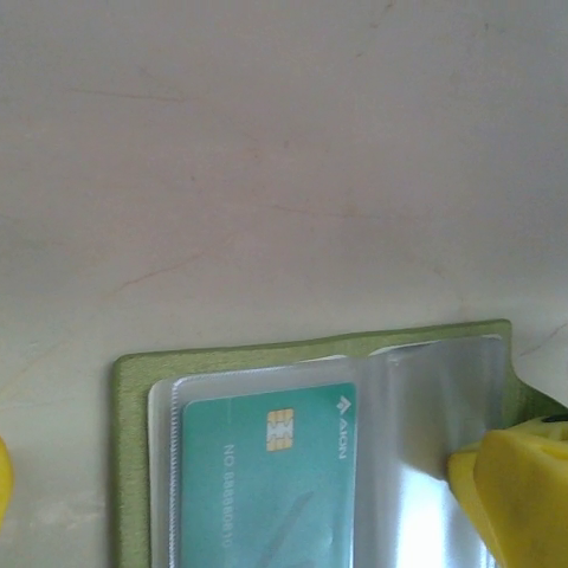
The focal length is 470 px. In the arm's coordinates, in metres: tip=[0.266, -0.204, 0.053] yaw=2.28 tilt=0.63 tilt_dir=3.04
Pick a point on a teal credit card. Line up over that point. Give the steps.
Teal credit card: pixel (269, 458)
Where the gripper would land: (177, 409)
Error right in the picture ≈ 0.027 m
Error up in the picture ≈ -0.018 m
Picture right, in the arm's axes = (cos(yaw), sin(yaw)) = (cos(2.28), sin(2.28)) = (-0.651, 0.759)
Picture up, in the arm's axes = (-sin(yaw), cos(yaw)) = (-0.759, -0.651)
Move = error right × picture right + error up × picture up = 0.027 × (-0.651, 0.759) + (-0.018) × (-0.759, -0.651) = (-0.004, 0.032) m
Target = tip + move = (0.266, -0.204) + (-0.004, 0.032) = (0.262, -0.172) m
Distance to move = √((-0.004)² + 0.032²) = 0.032 m
Already lined up (within 0.02 m)? 0.032 ≥ 0.02, so no
